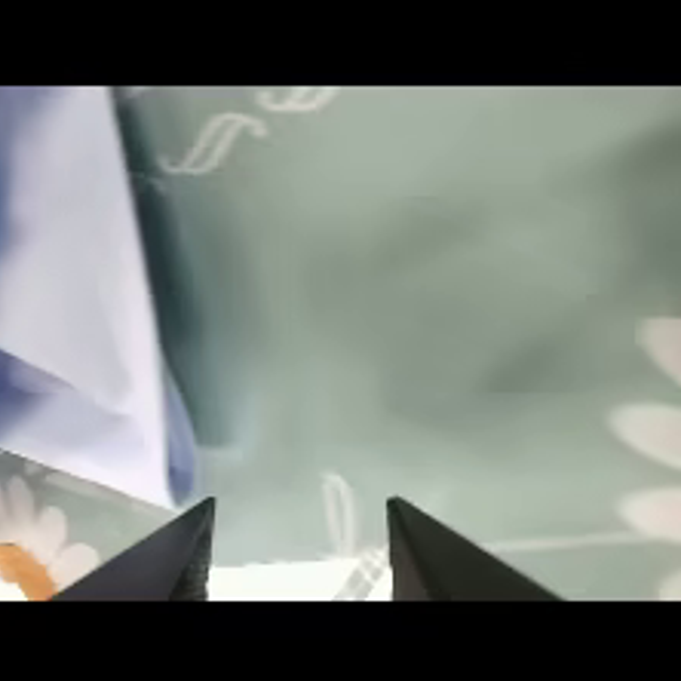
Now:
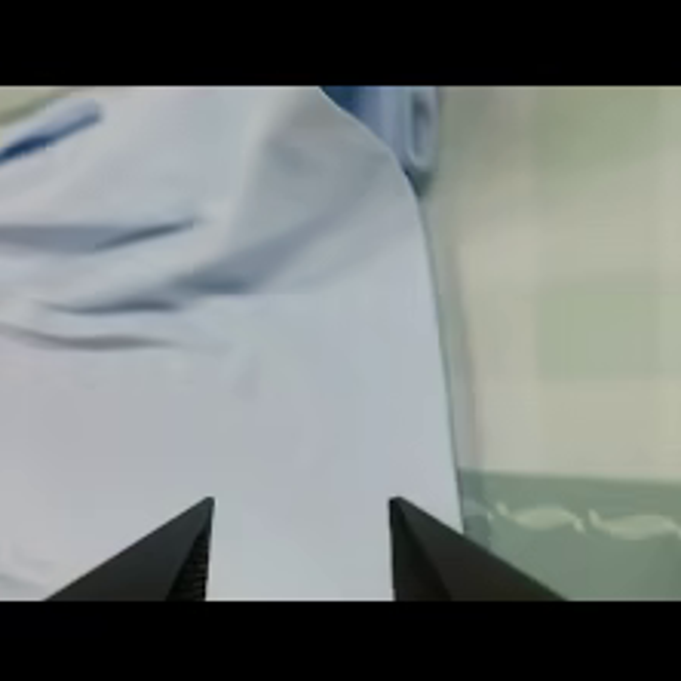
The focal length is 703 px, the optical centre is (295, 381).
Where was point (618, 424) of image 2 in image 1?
out of view
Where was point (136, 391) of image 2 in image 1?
out of view
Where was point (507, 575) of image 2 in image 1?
on the gripper
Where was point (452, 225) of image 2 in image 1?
out of view
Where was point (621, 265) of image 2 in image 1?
out of view
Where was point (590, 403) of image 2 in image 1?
out of view
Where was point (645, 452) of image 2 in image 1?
out of view
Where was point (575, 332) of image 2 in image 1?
out of view
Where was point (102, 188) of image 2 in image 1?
out of view
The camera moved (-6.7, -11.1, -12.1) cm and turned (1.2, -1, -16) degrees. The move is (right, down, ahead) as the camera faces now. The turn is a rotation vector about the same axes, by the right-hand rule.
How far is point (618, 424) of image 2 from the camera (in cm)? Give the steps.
Match in image 1: out of view, so can't triangulate
Estimated depth ≈ 25.4 cm
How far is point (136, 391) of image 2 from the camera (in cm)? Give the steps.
Match in image 1: out of view, so can't triangulate
Estimated depth ≈ 40.8 cm
